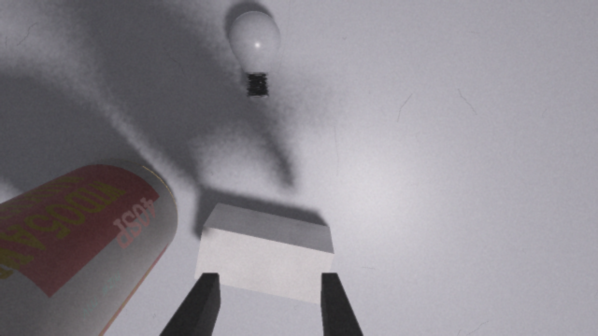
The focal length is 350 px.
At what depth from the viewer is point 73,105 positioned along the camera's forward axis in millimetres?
188

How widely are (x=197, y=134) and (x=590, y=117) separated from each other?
212mm

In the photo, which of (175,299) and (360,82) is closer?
(360,82)

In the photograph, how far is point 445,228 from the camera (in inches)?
8.12

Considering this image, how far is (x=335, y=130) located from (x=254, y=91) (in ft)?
0.162

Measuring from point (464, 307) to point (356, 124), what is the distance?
0.138 metres

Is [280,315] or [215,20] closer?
[215,20]

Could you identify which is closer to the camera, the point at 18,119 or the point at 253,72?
the point at 253,72

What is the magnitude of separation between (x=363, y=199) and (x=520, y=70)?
0.106 metres

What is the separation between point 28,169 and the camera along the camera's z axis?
0.651ft

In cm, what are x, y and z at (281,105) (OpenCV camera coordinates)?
(-0.9, -3.4, 18.7)

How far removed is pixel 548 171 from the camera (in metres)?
0.196

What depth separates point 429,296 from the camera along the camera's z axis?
0.721 ft

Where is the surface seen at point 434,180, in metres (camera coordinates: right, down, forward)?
(0.076, 0.007, 0.198)

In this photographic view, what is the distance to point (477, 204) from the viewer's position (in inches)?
7.95

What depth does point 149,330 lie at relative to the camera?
0.229m

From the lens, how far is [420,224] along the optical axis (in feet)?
0.675
